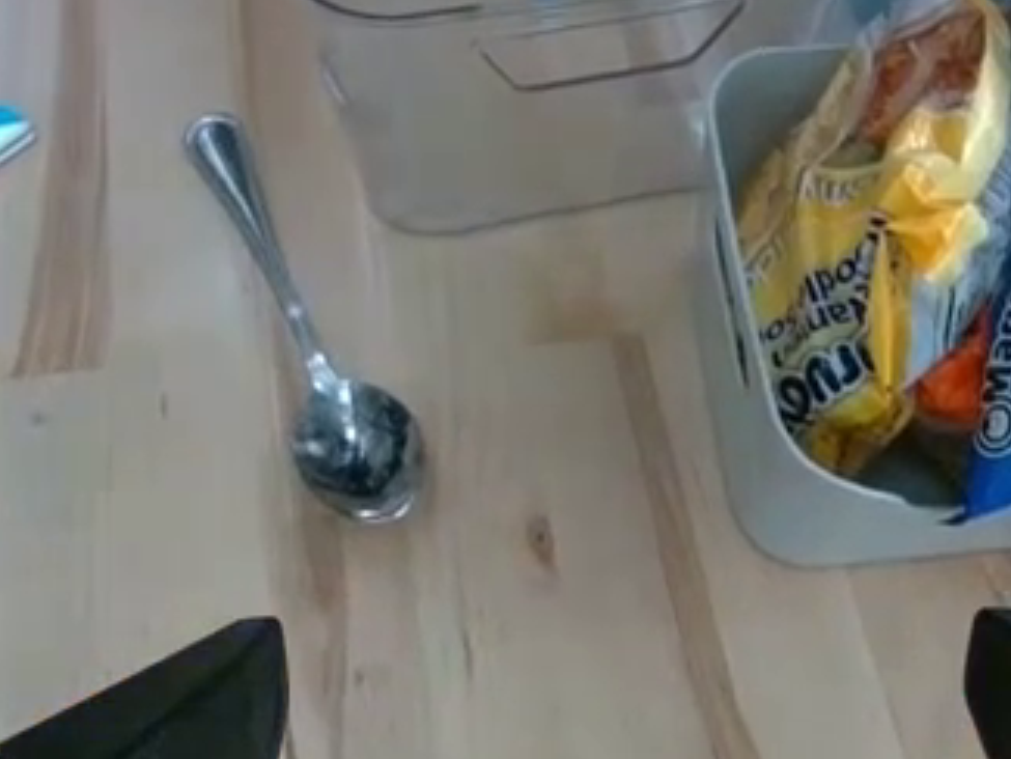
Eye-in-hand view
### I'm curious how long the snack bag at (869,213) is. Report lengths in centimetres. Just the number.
10.2

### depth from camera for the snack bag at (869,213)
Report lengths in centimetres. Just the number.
24.8

